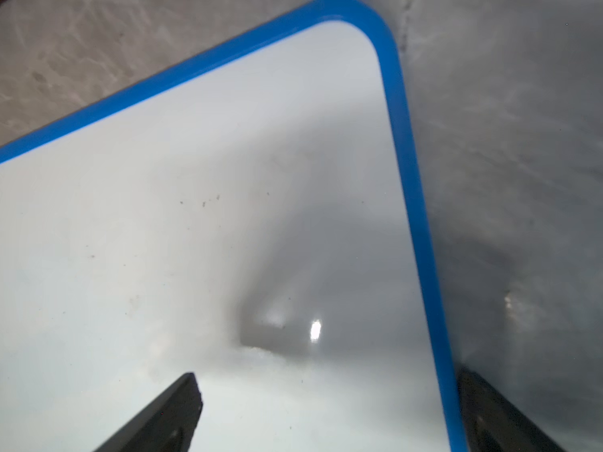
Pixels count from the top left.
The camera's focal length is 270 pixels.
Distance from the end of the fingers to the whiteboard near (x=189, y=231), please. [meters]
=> Distance is 0.079 m.
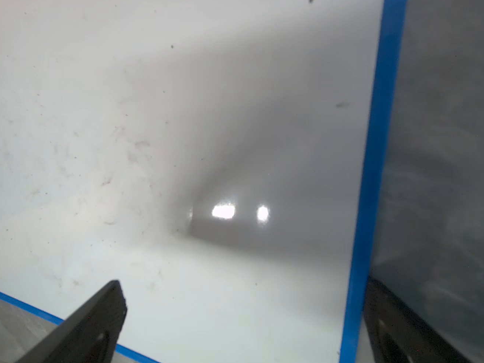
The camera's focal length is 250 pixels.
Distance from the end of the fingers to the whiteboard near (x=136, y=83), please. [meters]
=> Distance is 0.093 m.
